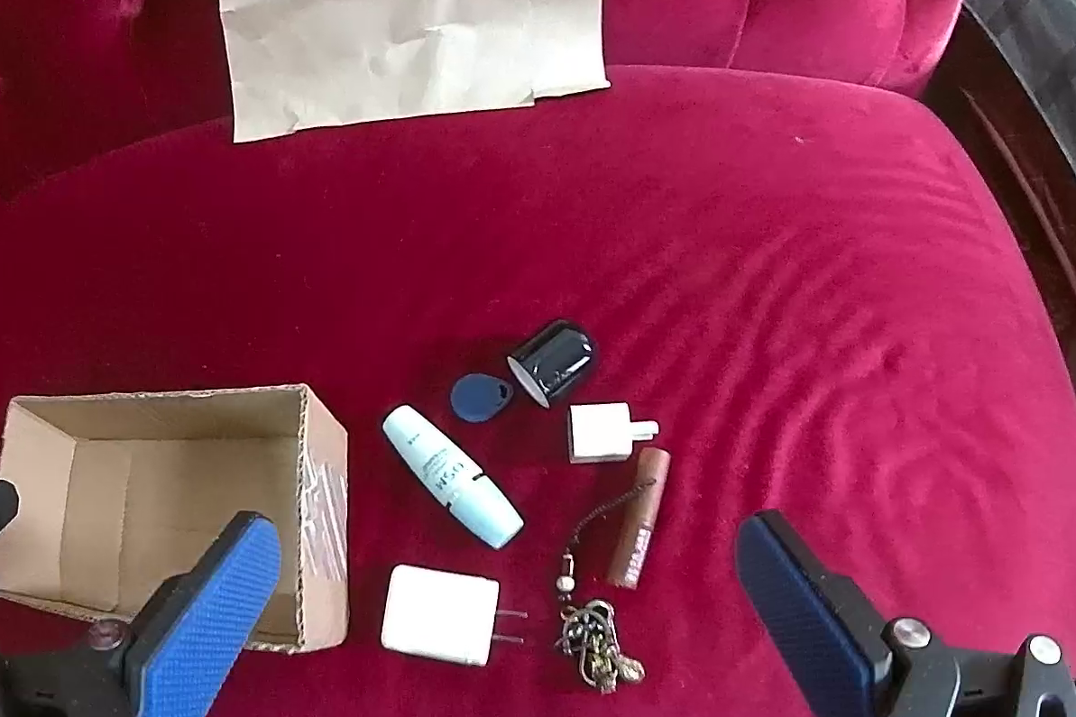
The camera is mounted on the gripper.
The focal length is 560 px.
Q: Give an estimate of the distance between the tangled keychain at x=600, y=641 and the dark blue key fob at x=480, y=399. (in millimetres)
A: 143
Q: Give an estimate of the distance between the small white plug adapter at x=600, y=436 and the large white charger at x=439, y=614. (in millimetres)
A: 117
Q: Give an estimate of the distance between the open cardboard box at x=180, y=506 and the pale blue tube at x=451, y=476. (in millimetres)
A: 166
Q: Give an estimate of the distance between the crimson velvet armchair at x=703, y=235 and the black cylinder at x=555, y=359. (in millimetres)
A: 149
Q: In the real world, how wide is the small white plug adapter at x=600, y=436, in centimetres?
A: 3
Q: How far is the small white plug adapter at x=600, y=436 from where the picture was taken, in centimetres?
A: 27
